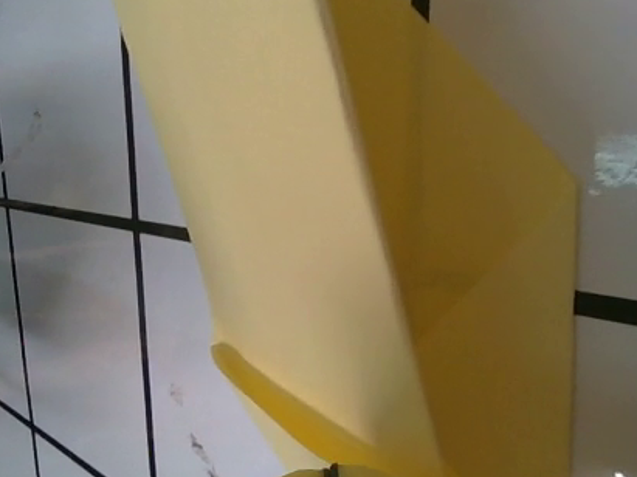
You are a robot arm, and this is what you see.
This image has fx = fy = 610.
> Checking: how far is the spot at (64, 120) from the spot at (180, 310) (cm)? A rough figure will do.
About 8 cm, straight-line.
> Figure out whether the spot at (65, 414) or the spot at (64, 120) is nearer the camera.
The spot at (64, 120) sits closer.
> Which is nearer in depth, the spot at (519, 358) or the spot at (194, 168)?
The spot at (519, 358) is closer.
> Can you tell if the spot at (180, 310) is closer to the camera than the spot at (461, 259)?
no
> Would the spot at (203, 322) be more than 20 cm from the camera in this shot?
no
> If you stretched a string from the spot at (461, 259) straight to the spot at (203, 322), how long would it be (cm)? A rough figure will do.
About 9 cm, straight-line.
